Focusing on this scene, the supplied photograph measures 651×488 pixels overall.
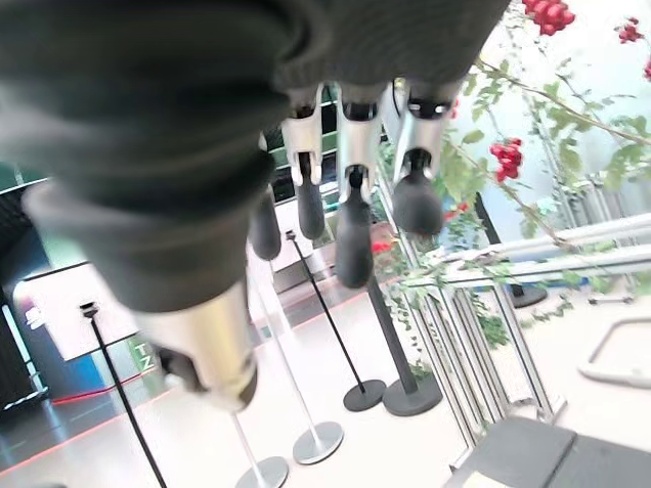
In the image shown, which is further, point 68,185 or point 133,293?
point 133,293

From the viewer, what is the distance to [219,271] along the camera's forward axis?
0.09 metres

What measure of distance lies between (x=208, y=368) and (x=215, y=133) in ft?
0.28

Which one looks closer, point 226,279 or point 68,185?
point 68,185

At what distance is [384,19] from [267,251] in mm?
137

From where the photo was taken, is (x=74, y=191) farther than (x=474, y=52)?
No

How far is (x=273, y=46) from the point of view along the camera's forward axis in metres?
0.07

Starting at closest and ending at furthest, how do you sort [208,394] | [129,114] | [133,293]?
1. [129,114]
2. [133,293]
3. [208,394]

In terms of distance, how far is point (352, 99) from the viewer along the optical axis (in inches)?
5.20

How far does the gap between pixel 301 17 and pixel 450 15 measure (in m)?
0.04

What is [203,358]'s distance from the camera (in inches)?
4.20

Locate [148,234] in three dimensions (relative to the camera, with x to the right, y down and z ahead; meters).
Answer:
(-0.035, -0.002, 0.062)

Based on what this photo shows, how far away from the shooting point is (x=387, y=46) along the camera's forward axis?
0.282 feet

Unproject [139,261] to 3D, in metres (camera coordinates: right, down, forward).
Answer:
(-0.040, 0.004, 0.068)

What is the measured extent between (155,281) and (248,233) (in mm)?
28

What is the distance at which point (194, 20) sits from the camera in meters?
0.05

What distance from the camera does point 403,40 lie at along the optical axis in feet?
0.28

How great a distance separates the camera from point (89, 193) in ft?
0.20

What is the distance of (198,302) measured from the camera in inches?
3.67

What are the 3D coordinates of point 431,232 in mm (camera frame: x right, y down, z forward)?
(46, -5, 145)

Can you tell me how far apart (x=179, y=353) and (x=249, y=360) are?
0.085ft

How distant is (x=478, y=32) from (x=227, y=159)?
7.4 cm

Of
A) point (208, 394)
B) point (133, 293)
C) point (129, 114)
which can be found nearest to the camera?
point (129, 114)
